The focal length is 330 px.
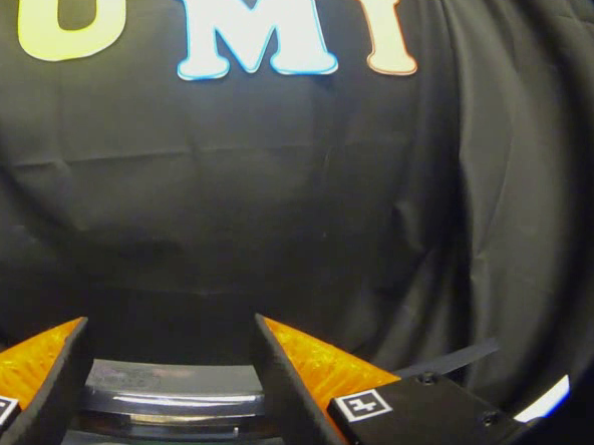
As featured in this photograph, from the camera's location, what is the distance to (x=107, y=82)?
0.571 meters

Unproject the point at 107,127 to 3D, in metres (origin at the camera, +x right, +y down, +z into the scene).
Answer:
(-0.403, -0.242, 0.604)

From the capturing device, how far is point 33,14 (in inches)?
17.01

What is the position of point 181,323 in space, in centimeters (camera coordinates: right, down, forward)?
(-29.8, 32.5, 82.8)

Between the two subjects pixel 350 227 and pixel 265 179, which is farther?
pixel 350 227

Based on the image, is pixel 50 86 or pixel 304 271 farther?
pixel 304 271

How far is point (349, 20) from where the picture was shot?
67.1cm

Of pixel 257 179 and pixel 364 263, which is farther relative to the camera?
pixel 364 263

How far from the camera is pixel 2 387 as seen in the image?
0.059 metres

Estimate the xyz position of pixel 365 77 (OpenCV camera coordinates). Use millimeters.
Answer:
(200, -395, 740)

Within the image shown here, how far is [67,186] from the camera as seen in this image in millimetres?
614

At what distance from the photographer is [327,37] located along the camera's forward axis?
2.198 feet

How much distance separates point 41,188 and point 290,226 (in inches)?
24.32

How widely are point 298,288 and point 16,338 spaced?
89.8cm

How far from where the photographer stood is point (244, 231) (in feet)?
2.542

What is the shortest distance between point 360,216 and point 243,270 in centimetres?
34.6

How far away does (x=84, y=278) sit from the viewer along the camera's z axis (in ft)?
2.304

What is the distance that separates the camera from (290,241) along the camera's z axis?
826 millimetres

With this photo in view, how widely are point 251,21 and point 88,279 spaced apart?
0.832m

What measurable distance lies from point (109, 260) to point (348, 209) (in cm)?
62.1

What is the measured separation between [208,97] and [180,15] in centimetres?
23.6
